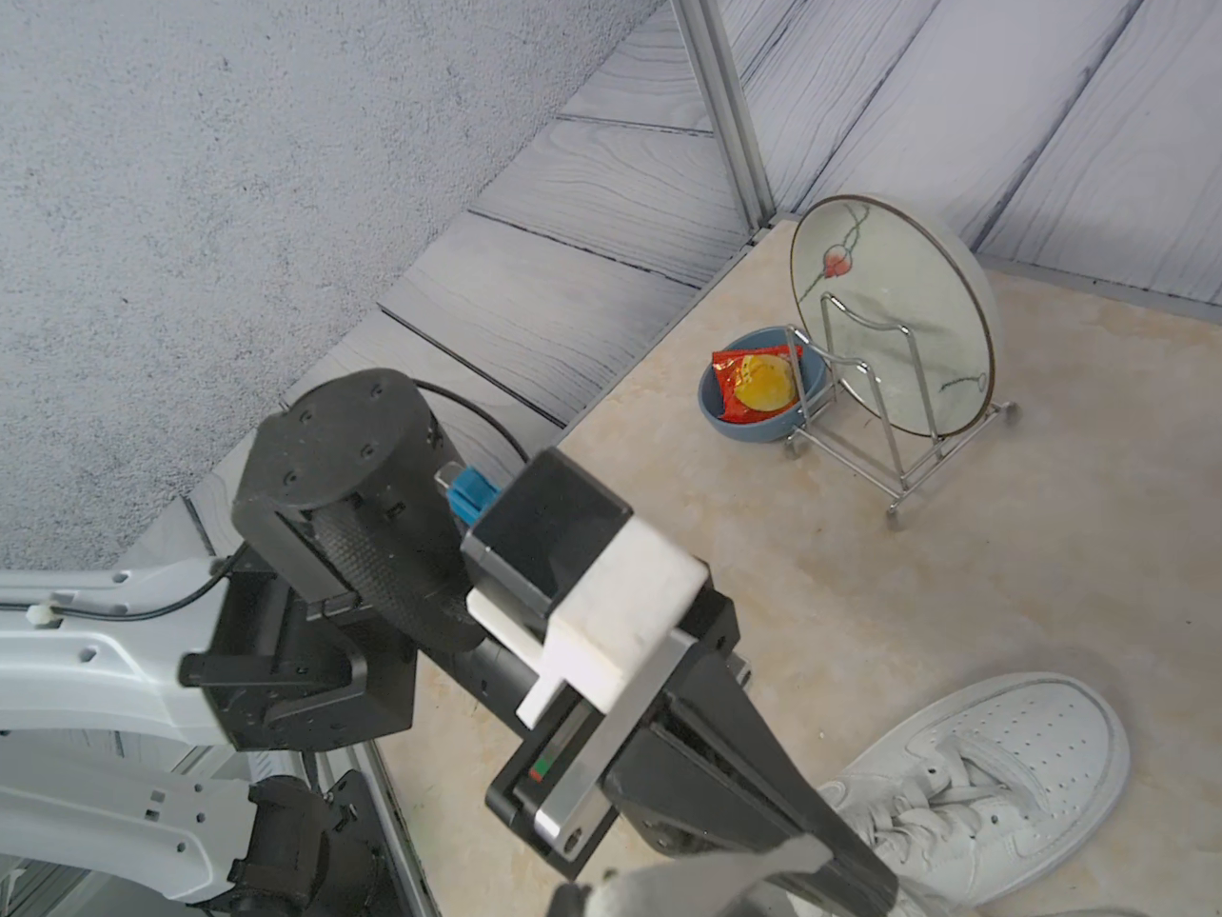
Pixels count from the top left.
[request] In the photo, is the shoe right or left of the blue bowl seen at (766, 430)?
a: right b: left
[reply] a
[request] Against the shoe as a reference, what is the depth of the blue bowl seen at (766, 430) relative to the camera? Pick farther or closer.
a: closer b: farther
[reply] b
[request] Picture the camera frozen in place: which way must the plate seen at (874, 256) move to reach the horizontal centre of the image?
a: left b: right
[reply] a
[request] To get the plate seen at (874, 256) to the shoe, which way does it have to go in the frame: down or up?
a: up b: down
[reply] b
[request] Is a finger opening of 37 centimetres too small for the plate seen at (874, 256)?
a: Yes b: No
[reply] b
